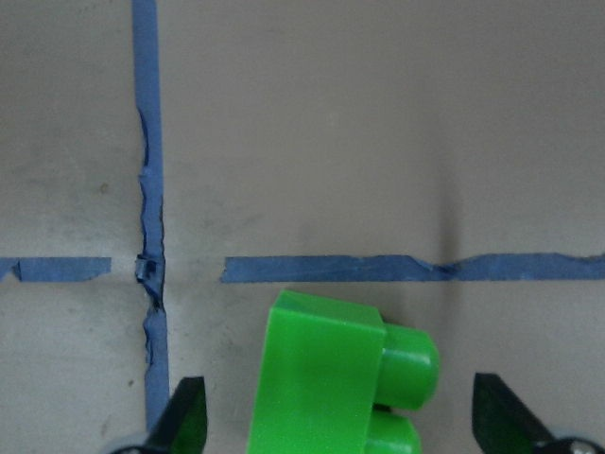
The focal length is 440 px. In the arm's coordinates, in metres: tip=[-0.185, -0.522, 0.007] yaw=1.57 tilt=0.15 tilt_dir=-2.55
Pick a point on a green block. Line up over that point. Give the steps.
Green block: at (335, 361)
Going straight down, the gripper lands at: (337, 388)
Error right in the picture ~ -0.001 m
Error up in the picture ~ 0.016 m
Picture right, in the arm's axes = (cos(yaw), sin(yaw)) = (cos(1.57), sin(1.57)) = (0.001, 1.000)
Picture up, in the arm's axes = (-sin(yaw), cos(yaw)) = (-1.000, 0.001)
Move = error right * picture right + error up * picture up = -0.001 * (0.001, 1.000) + 0.016 * (-1.000, 0.001) = (-0.016, -0.001) m
New position = tip + move = (-0.185, -0.522) + (-0.016, -0.001) = (-0.201, -0.523) m
Distance to move = sqrt((-0.016)**2 + (-0.001)**2) = 0.016 m
Lined up already (within 0.02 m)? 0.016 < 0.02, so yes
